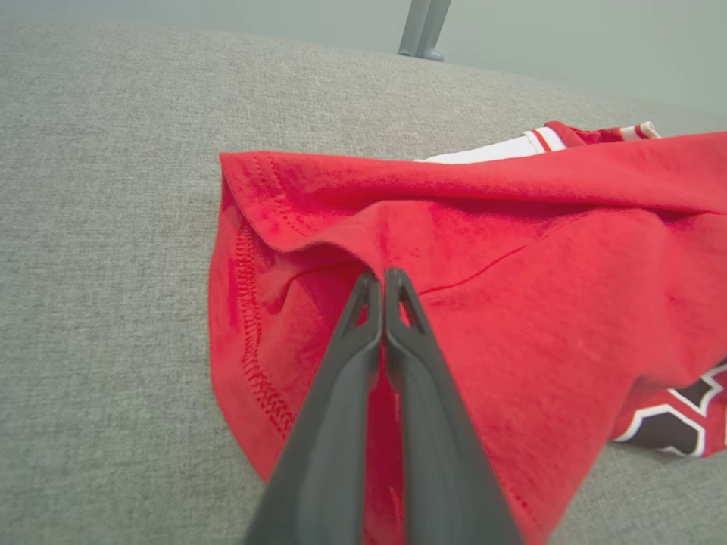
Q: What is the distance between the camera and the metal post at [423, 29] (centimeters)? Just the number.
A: 57.1
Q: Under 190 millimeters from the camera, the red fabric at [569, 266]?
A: yes
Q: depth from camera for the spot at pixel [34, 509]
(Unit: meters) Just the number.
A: 0.095
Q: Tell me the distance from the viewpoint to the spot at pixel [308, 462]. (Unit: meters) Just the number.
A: 0.056
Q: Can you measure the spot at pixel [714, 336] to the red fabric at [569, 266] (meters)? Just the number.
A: 0.050
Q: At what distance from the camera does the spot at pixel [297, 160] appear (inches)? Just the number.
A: 5.6
